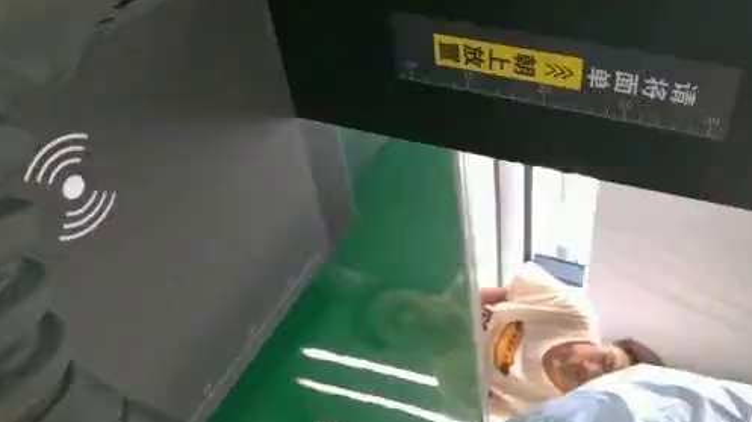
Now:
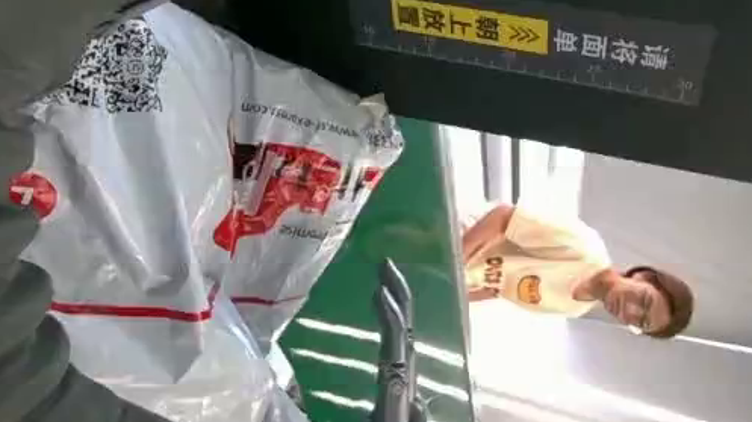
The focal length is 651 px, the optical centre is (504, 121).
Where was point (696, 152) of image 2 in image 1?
[722, 185]
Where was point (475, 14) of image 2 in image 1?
[514, 51]
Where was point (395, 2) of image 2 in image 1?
[437, 39]
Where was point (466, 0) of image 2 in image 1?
[504, 38]
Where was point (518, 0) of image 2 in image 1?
[551, 38]
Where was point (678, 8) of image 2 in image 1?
[706, 49]
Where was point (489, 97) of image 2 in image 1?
[523, 130]
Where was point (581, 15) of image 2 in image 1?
[611, 53]
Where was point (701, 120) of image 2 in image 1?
[727, 155]
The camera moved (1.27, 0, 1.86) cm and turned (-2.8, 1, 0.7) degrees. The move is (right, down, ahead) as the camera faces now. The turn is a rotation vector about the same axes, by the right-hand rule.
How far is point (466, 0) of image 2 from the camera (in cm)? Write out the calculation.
In image 1: (504, 38)
Lens distortion: small
Without the rotation = (504, 38) rotated by (2.8, -1, -0.7) degrees = (491, 5)
Disparity in x = 491 − 466 = 25 px
Pixels from centre = 491 − 504 = -13 px
Depth = (focal length × move right − pixels from centre × move ahead) ÷ disparity = (651 × 1.27 − (-13) × 1.86) ÷ 25 = (826.77 − (-24.18)) ÷ 25 = 850.95 ÷ 25 = 34.0 cm
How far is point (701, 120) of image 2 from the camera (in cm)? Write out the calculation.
In image 1: (727, 155)
Lens distortion: small
Without the rotation = (727, 155) rotated by (2.8, -1, -0.7) degrees = (714, 120)
Disparity in x = 714 − 701 = 13 px
Pixels from centre = 714 − 504 = 210 px
Depth = (focal length × move right − pixels from centre × move ahead) ÷ disparity = (651 × 1.27 − 210 × 1.86) ÷ 13 = (826.77 − 390.6) ÷ 13 = 436.17 ÷ 13 = 33.6 cm
